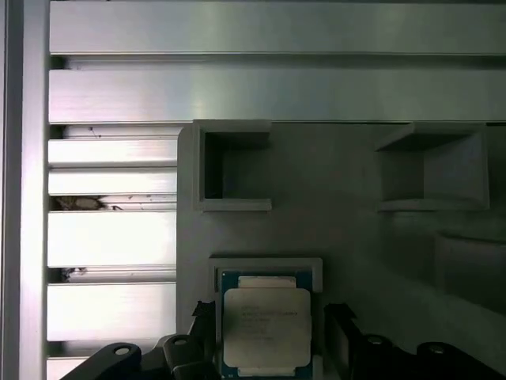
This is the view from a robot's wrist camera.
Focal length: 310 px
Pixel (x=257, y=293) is 0.8 inches above the table.
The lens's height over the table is 6.9 inches.
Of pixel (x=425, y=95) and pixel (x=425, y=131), pixel (x=425, y=95) is lower.
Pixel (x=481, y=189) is 1.8 inches above the table.
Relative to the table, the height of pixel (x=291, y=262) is 0.7 inches.
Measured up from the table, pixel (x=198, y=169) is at 1.8 inches.
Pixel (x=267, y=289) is 0.8 inches above the table.
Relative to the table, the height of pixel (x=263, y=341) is 0.8 inches.
